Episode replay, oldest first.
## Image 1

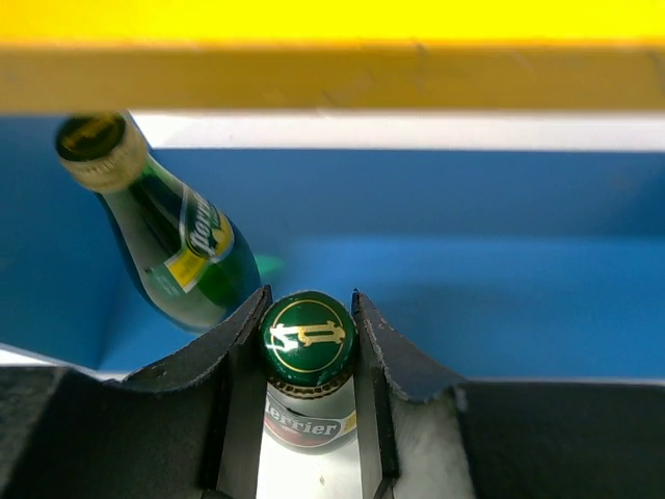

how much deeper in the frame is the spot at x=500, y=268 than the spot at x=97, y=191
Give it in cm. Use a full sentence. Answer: Relative to the camera, the spot at x=500, y=268 is deeper than the spot at x=97, y=191 by 17 centimeters.
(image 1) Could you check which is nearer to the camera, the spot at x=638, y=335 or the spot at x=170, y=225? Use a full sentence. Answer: In the comparison between the spot at x=638, y=335 and the spot at x=170, y=225, the closer to the camera is the spot at x=170, y=225.
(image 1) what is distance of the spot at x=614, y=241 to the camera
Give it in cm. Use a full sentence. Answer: The picture puts the spot at x=614, y=241 at a depth of 33 centimeters.
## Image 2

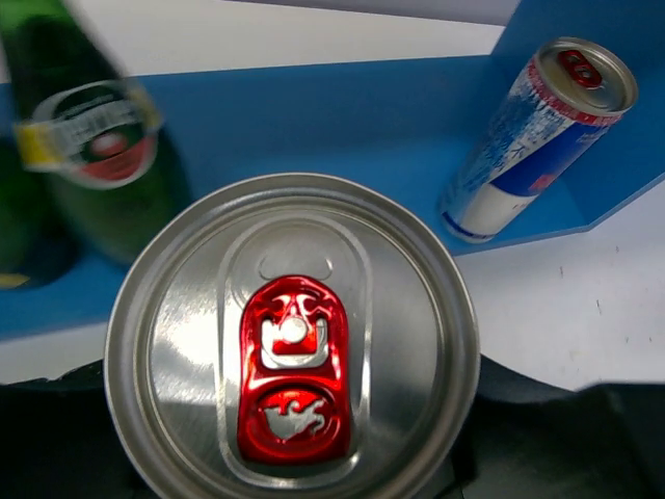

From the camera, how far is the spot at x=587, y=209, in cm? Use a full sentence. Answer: The distance between the lens and the spot at x=587, y=209 is 32 centimeters.
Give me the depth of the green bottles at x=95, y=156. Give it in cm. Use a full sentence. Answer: The green bottles at x=95, y=156 sit 16 centimeters from the camera.
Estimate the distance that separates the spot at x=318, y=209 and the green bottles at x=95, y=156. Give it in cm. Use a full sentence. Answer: The distance separating the spot at x=318, y=209 and the green bottles at x=95, y=156 is roughly 12 centimeters.
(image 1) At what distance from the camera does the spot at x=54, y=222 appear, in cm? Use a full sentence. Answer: The scene depth at the spot at x=54, y=222 is 24 centimeters.
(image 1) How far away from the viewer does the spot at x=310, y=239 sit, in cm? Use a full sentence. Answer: The spot at x=310, y=239 lies at roughly 33 centimeters from the camera.
